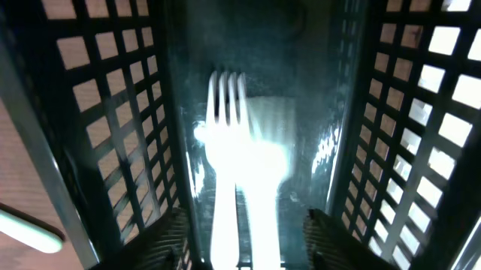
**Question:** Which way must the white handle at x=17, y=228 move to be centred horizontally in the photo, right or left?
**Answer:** right

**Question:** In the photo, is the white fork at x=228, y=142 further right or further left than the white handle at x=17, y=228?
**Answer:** right

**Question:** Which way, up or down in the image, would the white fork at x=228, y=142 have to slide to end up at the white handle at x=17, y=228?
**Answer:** down

